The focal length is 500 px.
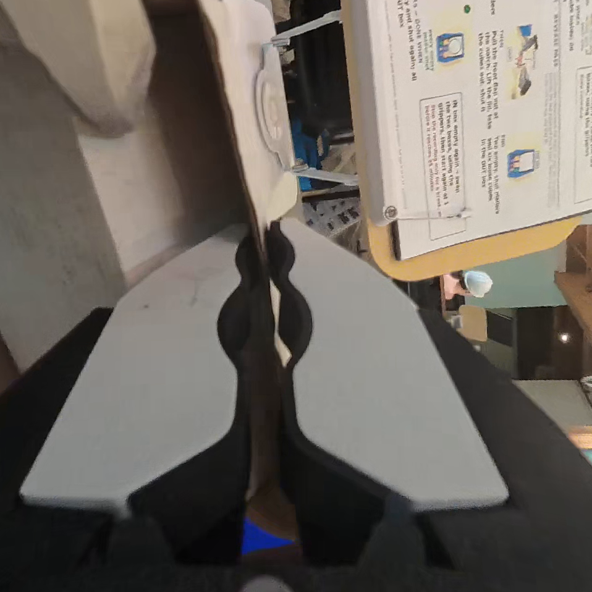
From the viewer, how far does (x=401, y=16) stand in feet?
1.289

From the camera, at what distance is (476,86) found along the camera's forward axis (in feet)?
1.418

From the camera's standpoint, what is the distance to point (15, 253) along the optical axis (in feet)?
0.490

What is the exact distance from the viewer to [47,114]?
0.362ft

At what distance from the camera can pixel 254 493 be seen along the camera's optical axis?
5.74 inches

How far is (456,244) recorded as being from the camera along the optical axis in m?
0.482

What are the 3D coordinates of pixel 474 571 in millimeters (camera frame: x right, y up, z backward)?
(20, -31, -59)

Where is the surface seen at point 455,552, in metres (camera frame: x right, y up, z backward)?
(0.018, -0.030, -0.061)

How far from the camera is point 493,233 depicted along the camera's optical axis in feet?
1.607

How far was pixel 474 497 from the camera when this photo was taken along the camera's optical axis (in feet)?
0.218

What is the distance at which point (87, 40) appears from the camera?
7.3 cm
